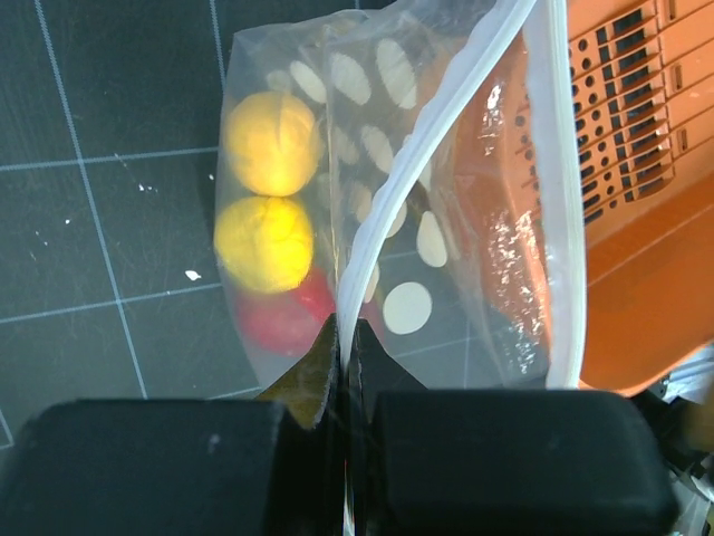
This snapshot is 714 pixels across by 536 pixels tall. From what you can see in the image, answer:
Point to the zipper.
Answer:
(555, 168)

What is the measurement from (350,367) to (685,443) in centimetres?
49.5

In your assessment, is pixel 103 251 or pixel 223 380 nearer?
pixel 103 251

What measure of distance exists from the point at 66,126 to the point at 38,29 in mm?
58

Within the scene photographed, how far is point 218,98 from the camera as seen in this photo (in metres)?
0.317

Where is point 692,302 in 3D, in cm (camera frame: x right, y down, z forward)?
(26.6, 2.5, 34.5)

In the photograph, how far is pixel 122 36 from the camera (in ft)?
0.941

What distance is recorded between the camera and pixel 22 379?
0.338m

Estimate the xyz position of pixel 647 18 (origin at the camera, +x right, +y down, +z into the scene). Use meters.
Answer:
(0.248, -0.216, 0.371)

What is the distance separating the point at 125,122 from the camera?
0.304 meters

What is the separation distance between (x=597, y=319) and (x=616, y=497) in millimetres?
389

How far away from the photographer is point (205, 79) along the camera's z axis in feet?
1.019

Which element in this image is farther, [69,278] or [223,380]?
[223,380]

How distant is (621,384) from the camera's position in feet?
1.004

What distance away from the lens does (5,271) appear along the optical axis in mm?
310

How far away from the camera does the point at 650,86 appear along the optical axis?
1.304ft

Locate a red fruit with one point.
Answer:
(276, 322)

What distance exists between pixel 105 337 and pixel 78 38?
21.6 cm

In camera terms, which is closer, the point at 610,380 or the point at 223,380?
the point at 610,380
